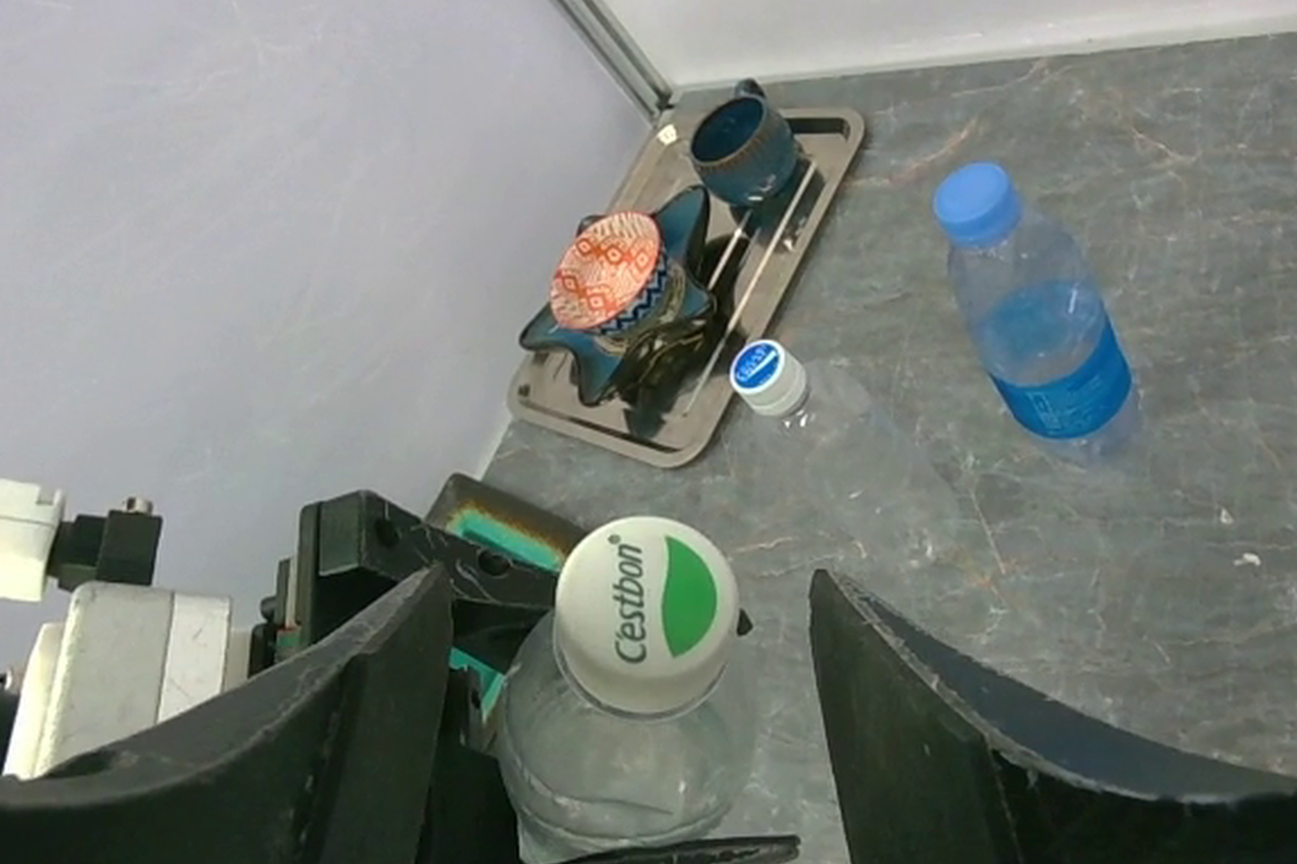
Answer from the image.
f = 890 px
Input: In the camera image, the cap at (649, 602) is absent from which side of the blue-labelled bottle at (1026, 293): right or left?
Output: right
Input: To separate the cap at (649, 602) from the blue-labelled bottle at (1026, 293) by inserting the gripper between them, on which side of the blue-labelled bottle at (1026, 293) does it enter in the image, left or right?
Output: left
Input: Cutting away the image from the top down, is the blue-labelled bottle at (1026, 293) gone before the cap at (649, 602)?
Output: yes
Input: If you need the longer item, which of the cap at (649, 602) or the blue-labelled bottle at (1026, 293) should you not choose?
Output: the cap
